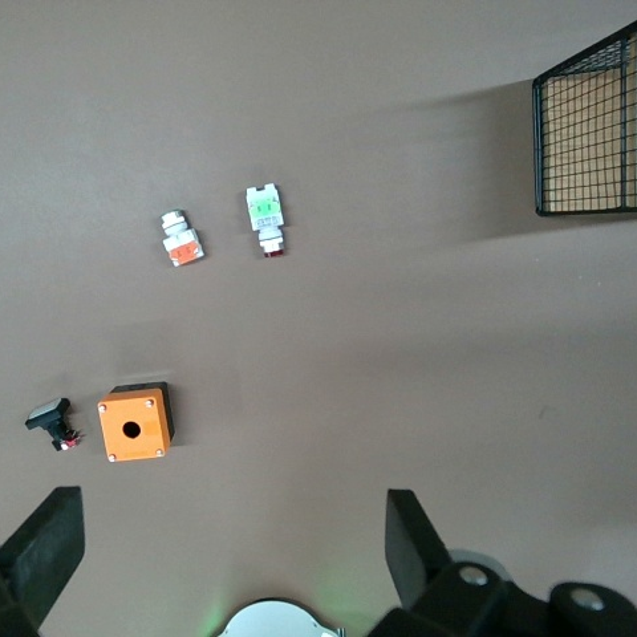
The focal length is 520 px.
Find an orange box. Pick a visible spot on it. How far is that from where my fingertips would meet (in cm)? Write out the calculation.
Where the fingertips would meet: pixel (234, 518), depth ≈ 16.4 cm
Orange box: pixel (134, 412), depth ≈ 61.3 cm
Forward = object depth - fingertip depth = 61.3 - 16.4 = 44.9 cm
Right of the fingertips ≈ -14.7 cm
Down from the fingertips ≈ 4.2 cm
Total distance = sqrt(forward^2 + right^2 + down^2) = sqrt(44.9^2 + (-14.7)^2 + 4.2^2) = 47.4 cm
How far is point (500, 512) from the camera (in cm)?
69.9
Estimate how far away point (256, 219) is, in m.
0.600
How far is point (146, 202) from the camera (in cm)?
62.7
